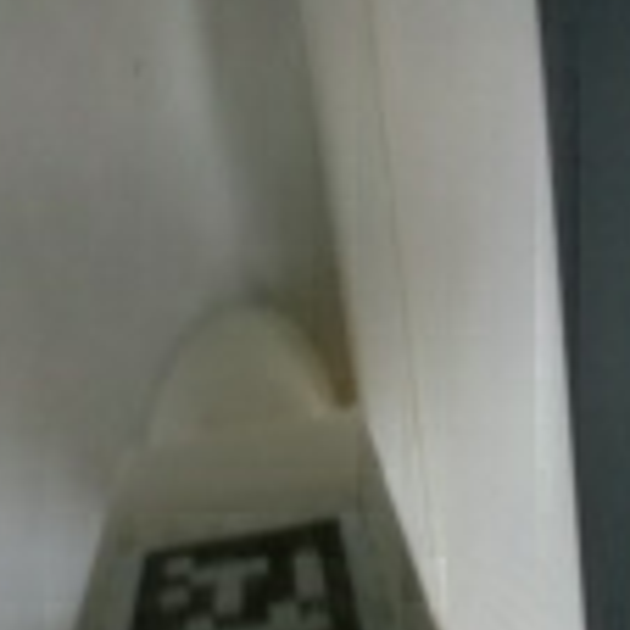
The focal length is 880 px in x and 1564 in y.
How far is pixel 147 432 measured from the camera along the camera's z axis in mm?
143

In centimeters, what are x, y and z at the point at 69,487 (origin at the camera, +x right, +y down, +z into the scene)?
(-4.1, 1.6, 14.4)

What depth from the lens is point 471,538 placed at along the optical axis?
124mm

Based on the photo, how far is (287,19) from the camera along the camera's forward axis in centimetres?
13.5

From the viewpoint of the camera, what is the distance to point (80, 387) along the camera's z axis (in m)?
0.141

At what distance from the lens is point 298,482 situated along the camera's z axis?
0.106 meters

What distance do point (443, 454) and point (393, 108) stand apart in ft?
0.092

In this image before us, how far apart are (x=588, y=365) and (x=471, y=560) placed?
4.1 centimetres

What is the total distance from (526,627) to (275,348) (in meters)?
0.044

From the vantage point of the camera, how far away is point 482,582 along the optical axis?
0.410 ft

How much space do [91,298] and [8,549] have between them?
29 mm

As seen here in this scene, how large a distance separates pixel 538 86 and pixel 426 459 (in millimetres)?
31

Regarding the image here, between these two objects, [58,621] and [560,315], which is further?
[58,621]

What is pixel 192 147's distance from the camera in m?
0.137

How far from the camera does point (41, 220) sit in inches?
5.36

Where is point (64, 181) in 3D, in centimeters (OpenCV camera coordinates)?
(-3.9, -1.2, 13.5)

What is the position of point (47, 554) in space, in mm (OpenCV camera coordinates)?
(-45, 23, 146)

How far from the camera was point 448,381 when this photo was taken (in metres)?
0.119

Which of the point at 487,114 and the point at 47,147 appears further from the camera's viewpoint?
the point at 47,147
